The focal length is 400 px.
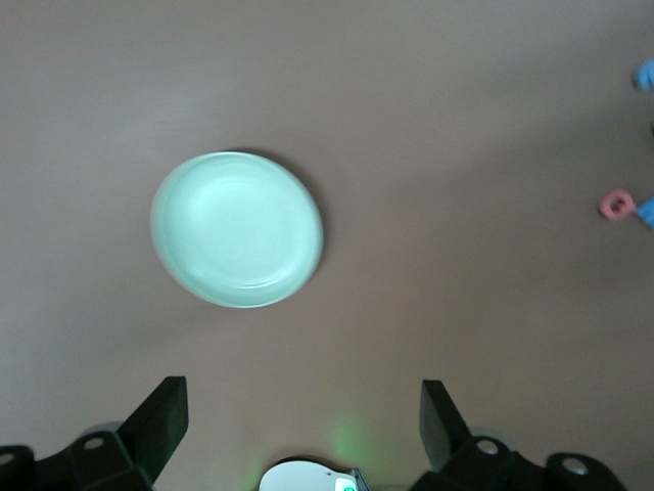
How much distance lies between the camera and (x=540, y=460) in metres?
0.62

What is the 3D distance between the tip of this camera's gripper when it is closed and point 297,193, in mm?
314

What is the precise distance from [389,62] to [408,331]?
33.9 centimetres

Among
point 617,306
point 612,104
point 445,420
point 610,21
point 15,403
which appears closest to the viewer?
point 445,420

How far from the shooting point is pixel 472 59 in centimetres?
41.6

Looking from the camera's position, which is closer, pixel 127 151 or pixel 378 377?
pixel 127 151

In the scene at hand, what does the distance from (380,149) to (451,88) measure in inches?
3.89

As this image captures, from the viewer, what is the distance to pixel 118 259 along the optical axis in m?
0.52

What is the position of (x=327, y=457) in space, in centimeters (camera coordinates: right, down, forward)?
(-0.4, 33.8, 64.0)

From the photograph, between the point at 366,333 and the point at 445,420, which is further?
the point at 366,333

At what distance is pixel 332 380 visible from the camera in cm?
58.1

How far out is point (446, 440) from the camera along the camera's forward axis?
0.382 ft

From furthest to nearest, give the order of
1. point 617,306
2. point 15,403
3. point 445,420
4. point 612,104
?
point 15,403, point 617,306, point 612,104, point 445,420

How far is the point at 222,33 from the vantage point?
0.42 metres

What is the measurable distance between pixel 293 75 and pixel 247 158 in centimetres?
10.3

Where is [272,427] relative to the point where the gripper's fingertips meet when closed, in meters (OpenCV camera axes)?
(-0.081, 0.217, 0.457)

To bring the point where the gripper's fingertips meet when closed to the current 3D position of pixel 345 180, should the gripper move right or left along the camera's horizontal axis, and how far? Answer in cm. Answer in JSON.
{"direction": "right", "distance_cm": 2.9}

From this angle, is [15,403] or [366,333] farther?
[15,403]

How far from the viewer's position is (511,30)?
0.40 meters

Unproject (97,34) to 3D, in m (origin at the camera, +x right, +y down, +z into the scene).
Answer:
(-0.250, -0.232, 0.423)

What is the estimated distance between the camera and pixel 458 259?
1.645 ft

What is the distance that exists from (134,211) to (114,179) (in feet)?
0.14

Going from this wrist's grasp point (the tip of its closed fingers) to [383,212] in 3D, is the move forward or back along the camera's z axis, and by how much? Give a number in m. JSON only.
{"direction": "forward", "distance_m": 0.319}

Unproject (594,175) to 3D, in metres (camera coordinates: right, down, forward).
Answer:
(0.307, -0.086, 0.456)

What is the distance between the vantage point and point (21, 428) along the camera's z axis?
646 millimetres

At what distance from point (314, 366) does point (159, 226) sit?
11.25 inches

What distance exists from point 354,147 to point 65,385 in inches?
22.33
